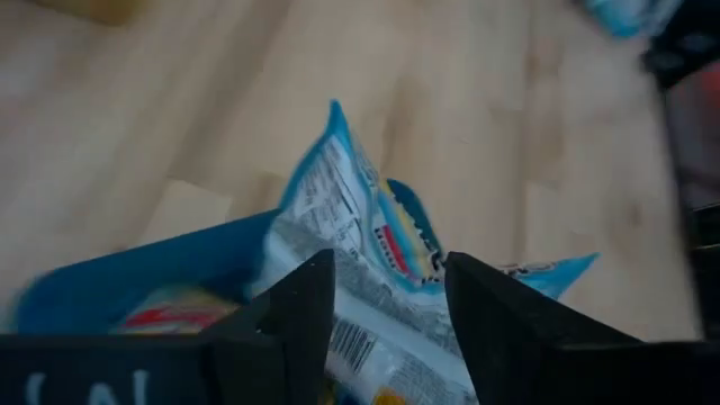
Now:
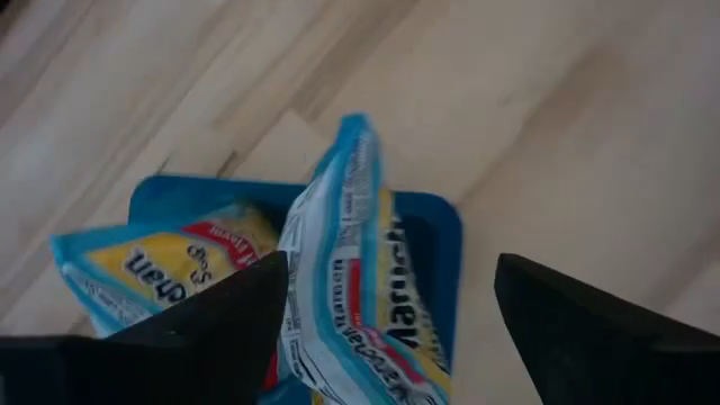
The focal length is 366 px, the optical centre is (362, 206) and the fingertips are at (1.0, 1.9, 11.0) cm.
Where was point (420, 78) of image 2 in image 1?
[292, 120]
